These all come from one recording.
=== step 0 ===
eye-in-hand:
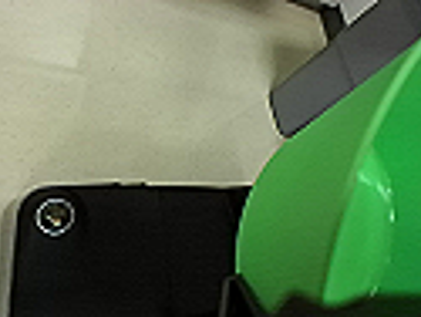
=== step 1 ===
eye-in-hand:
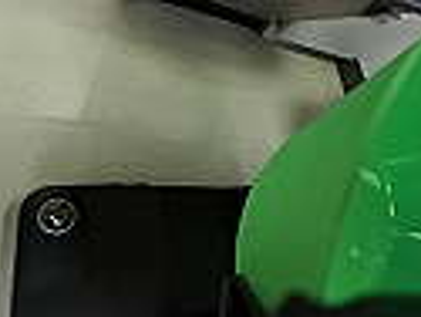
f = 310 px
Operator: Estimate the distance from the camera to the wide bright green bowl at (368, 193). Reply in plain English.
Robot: Estimated at 191 mm.
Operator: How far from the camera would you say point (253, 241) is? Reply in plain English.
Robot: It's about 144 mm away.
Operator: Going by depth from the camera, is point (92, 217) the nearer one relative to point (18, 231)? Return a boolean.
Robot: False
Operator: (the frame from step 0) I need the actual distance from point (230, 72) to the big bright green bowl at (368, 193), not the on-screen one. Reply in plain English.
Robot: Estimated: 1084 mm.
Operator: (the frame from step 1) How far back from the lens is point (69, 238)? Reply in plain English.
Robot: Roughly 463 mm.
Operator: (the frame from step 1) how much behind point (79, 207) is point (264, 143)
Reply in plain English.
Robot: by 674 mm
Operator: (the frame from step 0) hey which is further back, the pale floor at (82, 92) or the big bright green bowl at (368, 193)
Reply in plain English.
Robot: The pale floor is farther.
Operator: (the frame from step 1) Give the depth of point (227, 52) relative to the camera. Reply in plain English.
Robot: The depth is 1229 mm.
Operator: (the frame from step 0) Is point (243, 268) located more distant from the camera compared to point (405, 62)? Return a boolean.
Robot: True
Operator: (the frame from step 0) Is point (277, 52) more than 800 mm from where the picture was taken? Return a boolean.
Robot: True
